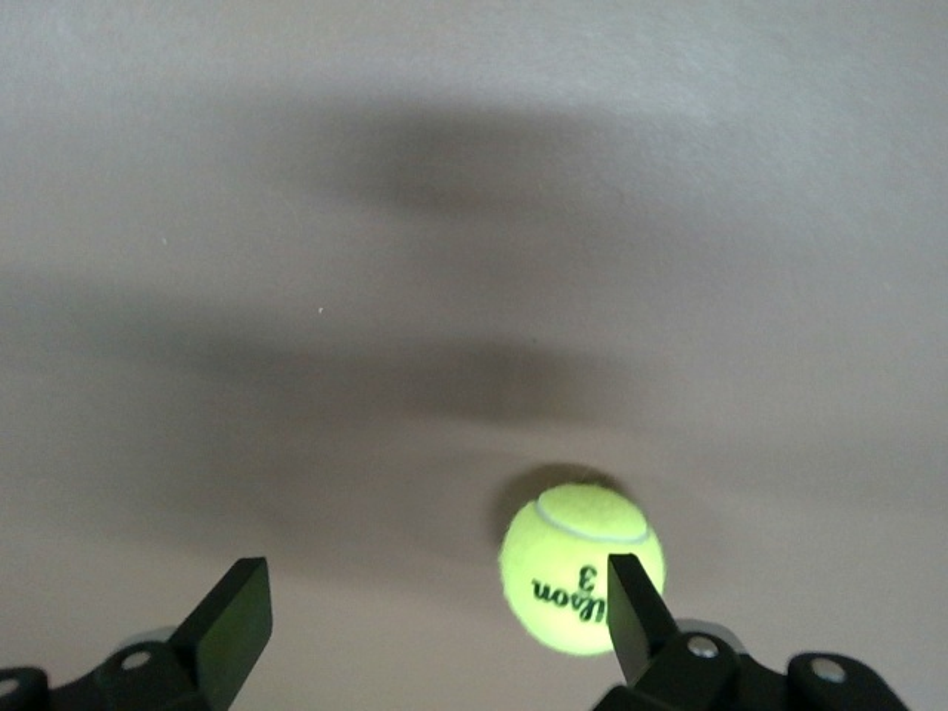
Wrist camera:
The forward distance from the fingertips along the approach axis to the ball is 55 millimetres.
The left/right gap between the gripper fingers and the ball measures 44 millimetres to the right.
